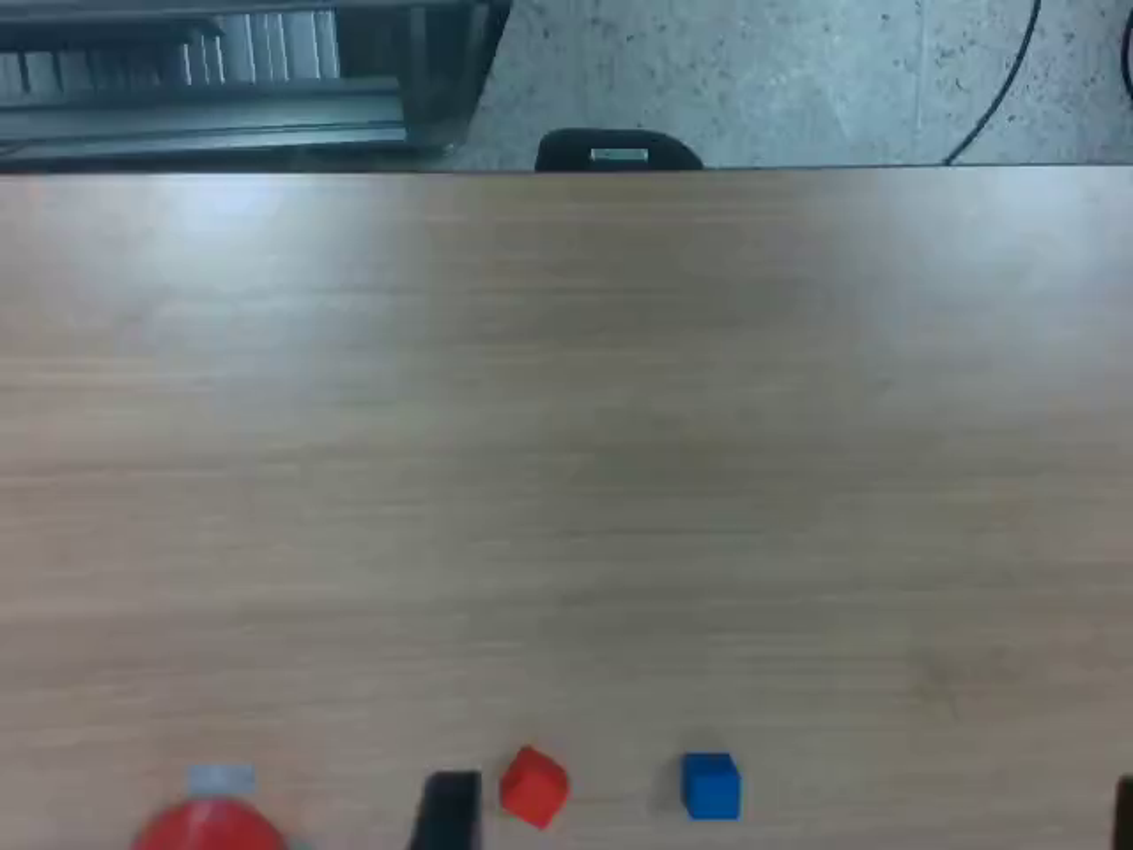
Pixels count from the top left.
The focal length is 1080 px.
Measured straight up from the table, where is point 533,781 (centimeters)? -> 2.7 cm.
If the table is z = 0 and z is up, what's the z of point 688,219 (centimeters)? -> 0.0 cm.
